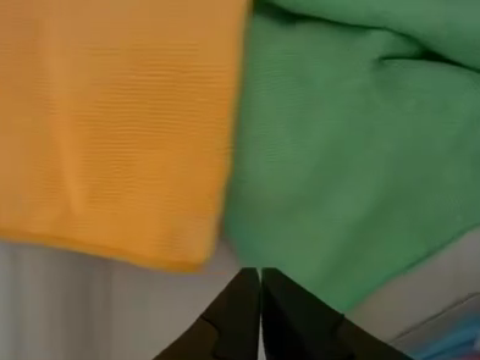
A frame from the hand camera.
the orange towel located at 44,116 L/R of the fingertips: Left
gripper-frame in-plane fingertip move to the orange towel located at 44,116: Left by 9 centimeters / up by 4 centimeters
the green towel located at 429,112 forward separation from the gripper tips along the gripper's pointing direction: 9 centimeters
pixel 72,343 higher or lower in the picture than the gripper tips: Lower
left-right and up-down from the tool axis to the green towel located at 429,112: Right by 8 centimeters / up by 4 centimeters
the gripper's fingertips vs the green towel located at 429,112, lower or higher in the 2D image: Lower
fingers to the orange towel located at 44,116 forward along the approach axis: 8 centimeters
